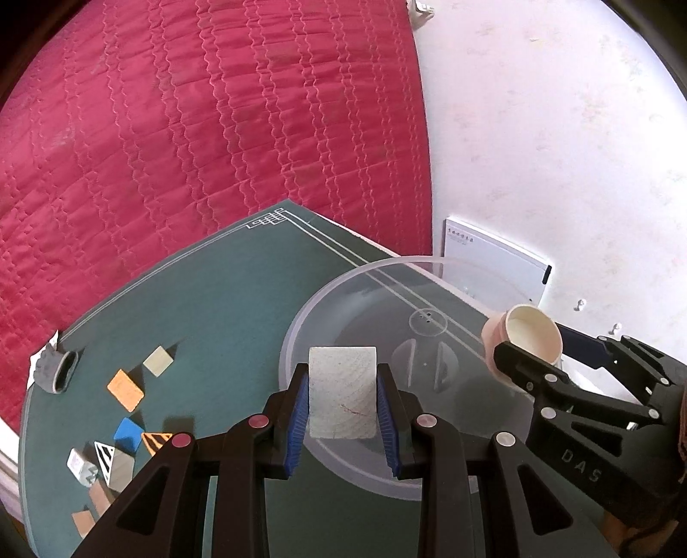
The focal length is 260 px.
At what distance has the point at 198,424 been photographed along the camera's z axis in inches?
7.57

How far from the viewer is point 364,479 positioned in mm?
123

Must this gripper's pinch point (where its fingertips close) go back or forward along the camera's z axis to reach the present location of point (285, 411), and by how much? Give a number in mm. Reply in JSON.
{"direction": "back", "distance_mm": 50}

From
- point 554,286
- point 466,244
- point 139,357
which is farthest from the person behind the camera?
point 466,244

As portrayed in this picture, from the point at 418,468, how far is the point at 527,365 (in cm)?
9.3

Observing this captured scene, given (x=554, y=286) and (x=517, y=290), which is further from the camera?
(x=554, y=286)

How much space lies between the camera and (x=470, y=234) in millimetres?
783

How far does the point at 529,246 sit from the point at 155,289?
91.3cm

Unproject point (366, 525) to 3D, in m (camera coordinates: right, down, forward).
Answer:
(0.014, 0.145, 0.126)

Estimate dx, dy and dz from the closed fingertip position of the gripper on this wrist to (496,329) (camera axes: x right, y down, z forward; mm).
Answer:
(96, -17, 17)

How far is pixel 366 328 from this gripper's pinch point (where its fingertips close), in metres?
0.120

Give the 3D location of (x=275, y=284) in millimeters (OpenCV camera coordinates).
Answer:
(-89, -22, 326)

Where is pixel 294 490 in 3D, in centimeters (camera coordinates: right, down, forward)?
(-3.6, 13.2, 14.9)

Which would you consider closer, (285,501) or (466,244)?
(285,501)

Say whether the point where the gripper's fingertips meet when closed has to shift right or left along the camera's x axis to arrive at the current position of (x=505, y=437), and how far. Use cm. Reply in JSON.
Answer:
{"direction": "right", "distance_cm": 4.9}

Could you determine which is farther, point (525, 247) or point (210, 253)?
point (525, 247)

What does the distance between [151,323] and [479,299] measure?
0.423 meters

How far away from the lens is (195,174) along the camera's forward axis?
41.7cm

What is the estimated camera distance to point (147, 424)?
0.190 meters

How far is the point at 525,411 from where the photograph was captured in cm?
16.1

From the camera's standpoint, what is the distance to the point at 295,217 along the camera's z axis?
1.524 ft

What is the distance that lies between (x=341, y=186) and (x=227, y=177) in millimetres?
279

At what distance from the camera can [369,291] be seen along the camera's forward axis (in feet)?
0.897

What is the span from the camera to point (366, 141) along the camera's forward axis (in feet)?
1.934

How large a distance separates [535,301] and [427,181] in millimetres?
517

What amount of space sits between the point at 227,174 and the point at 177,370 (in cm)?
40.4

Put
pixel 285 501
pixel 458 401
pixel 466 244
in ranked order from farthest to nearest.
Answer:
pixel 466 244
pixel 458 401
pixel 285 501
